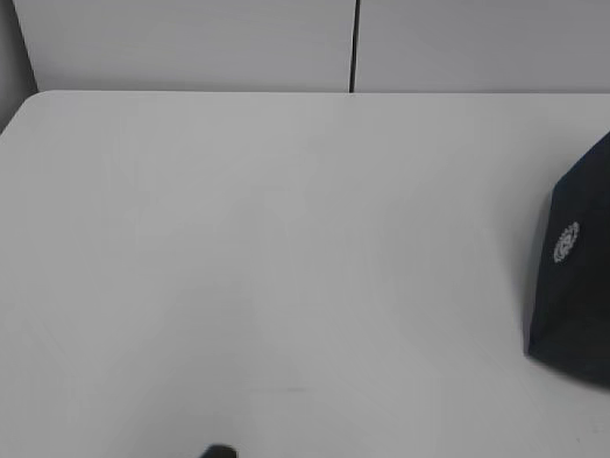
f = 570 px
Prompt: I need to know: is the spot at pixel (270, 29) over 100 cm from the camera?
a. No
b. Yes
Response: a. No

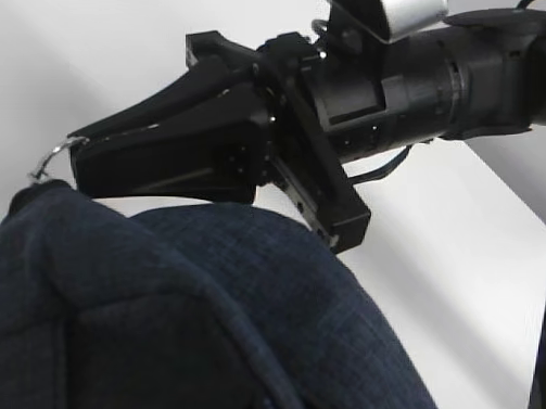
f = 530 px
Prompt: I need to know: is the spot at pixel (375, 65) over 40 cm from the camera?
a. No
b. Yes
Response: a. No

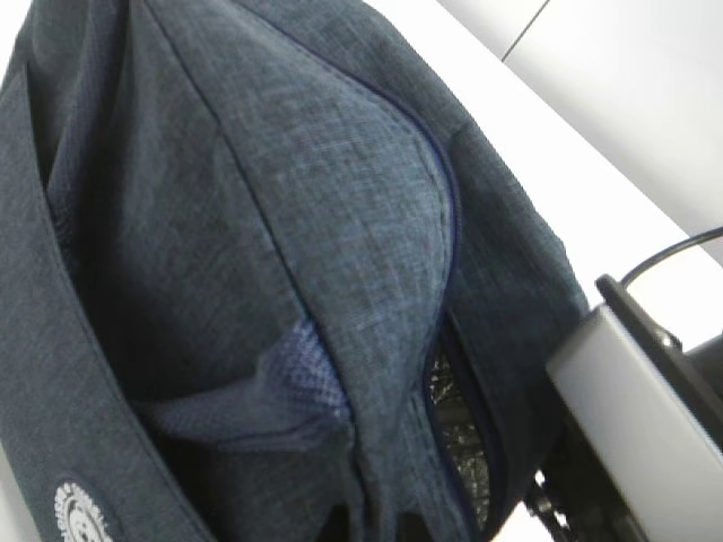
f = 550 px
Prompt: I need to know: is the spot at pixel (602, 47) over 39 cm from the camera?
a. No
b. Yes
Response: b. Yes

